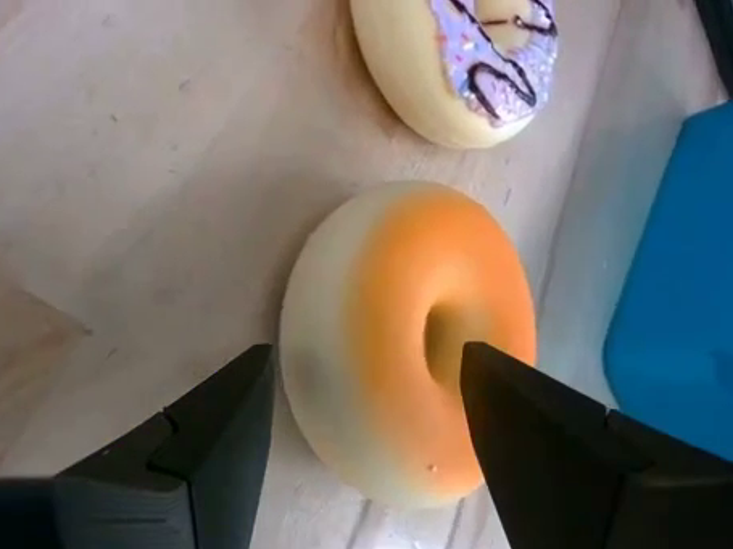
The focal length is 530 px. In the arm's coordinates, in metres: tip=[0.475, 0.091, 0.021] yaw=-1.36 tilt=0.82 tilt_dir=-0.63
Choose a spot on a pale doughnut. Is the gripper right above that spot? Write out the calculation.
Pale doughnut: at (409, 28)
Going straight down, the gripper lands at: (377, 371)
Offset right in the image ≈ 0.016 m
Offset up in the image ≈ 0.088 m
Image right, in the arm's axes = (cos(yaw), sin(yaw)) = (cos(-1.36), sin(-1.36)) = (0.209, -0.978)
Image up, in the arm's axes = (-sin(yaw), cos(yaw)) = (0.978, 0.209)
Move = offset right × image right + offset up × image up = 0.016 × (0.209, -0.978) + 0.088 × (0.978, 0.209) = (0.089, 0.003) m
Target = tip + move = (0.475, 0.091) + (0.089, 0.003) = (0.564, 0.094) m
Distance to move = √(0.089² + 0.003²) = 0.089 m
Lined up (within 0.02 m)? 0.089 ≥ 0.02, so no
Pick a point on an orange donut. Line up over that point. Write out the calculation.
Orange donut: at (406, 287)
Going straight down, the gripper lands at: (377, 371)
Offset right in the image ≈ 0.010 m
Offset up in the image ≈ 0.018 m
Image right, in the arm's axes = (cos(yaw), sin(yaw)) = (cos(-1.36), sin(-1.36)) = (0.209, -0.978)
Image up, in the arm's axes = (-sin(yaw), cos(yaw)) = (0.978, 0.209)
Move = offset right × image right + offset up × image up = 0.010 × (0.209, -0.978) + 0.018 × (0.978, 0.209) = (0.020, -0.006) m
Target = tip + move = (0.475, 0.091) + (0.020, -0.006) = (0.495, 0.085) m
Distance to move = √(0.020² + (-0.006)²) = 0.021 m
Lined up already (within 0.02 m)? 0.021 ≥ 0.02, so no
